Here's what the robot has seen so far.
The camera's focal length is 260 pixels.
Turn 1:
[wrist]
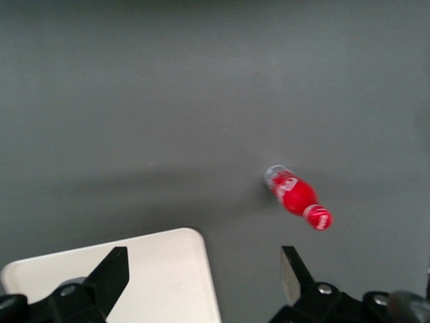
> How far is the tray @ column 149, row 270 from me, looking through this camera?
51.0 cm
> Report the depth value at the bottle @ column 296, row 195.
36.4 cm
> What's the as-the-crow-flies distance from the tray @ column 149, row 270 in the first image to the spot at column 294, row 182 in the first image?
33.5 cm
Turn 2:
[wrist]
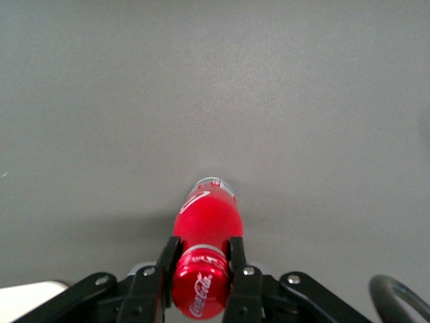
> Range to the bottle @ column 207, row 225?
14.8 cm
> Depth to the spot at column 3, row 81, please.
29.8 cm
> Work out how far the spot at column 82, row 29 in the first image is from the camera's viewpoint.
40.8 cm
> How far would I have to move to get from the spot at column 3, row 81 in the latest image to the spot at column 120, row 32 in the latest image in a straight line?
14.8 cm
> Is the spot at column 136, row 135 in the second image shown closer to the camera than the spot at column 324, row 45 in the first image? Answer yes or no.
Yes
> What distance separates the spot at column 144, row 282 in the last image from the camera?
10.2 cm
